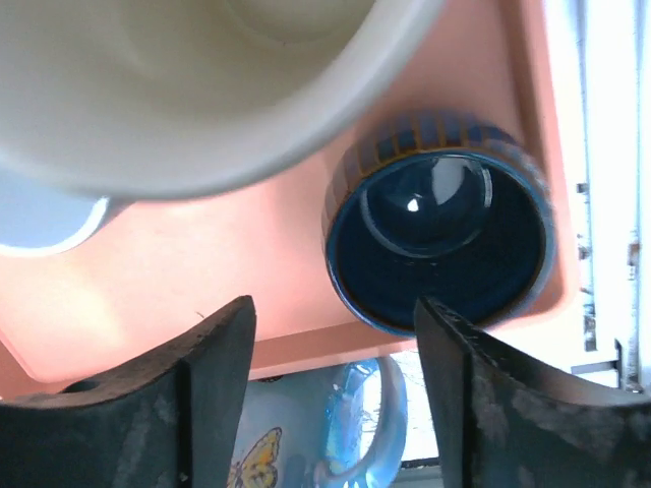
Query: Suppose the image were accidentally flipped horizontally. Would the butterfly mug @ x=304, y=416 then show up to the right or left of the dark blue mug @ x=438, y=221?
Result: Right
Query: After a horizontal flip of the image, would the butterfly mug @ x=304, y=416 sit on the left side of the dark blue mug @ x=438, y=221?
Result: No
